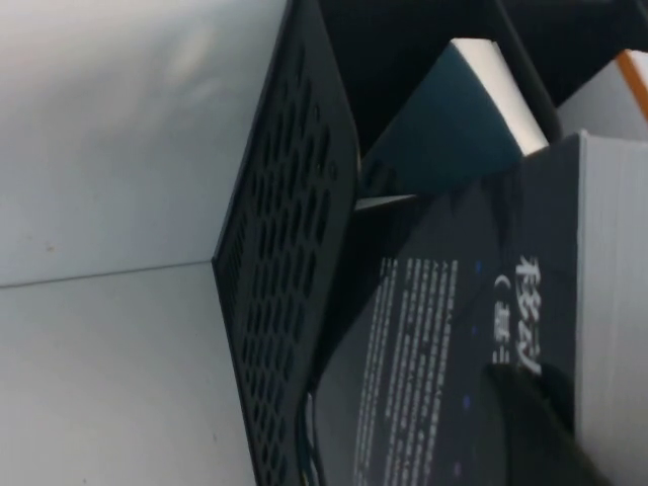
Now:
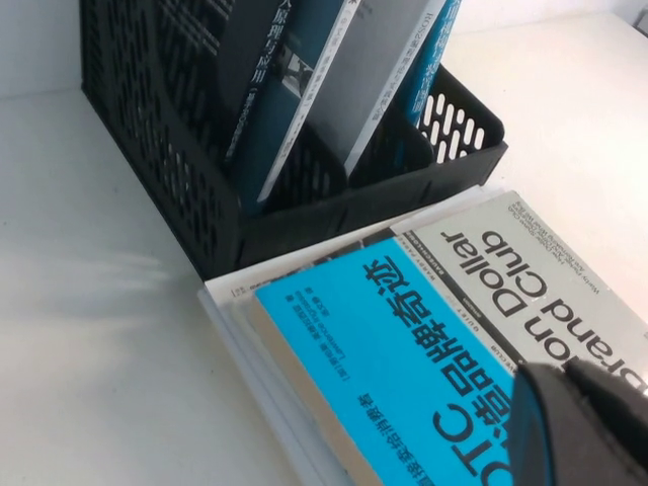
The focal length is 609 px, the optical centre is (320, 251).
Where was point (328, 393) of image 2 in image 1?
out of view
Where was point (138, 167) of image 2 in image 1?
[239, 405]
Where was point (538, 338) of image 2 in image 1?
out of view
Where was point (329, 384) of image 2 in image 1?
out of view
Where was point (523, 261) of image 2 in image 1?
out of view
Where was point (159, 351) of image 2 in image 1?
out of view
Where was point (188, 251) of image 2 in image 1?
out of view
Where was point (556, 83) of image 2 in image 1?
out of view
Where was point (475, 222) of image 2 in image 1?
out of view
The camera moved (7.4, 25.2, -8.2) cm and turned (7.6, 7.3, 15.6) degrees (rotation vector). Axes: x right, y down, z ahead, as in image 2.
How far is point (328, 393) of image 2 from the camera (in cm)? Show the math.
In image 1: out of view, so can't triangulate
Depth ≈ 32.0 cm
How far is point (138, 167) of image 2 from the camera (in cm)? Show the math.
In image 1: (239, 405)
Lens distortion: small
Corrected for the turn = (239, 405) rotated by (-7.6, -7.3, -15.6) degrees = (213, 527)
Shift in y = 527 − 167 = 360 px
Pixels from centre = 527 − 251 = 276 px
Depth = (focal length × move down − pixels from centre × move ahead) ÷ shift = (609 × 25.2 − 276 × (-8.2)) ÷ 360 = (15346.8 − (-2263.2)) ÷ 360 = 17610 ÷ 360 = 48.9 cm
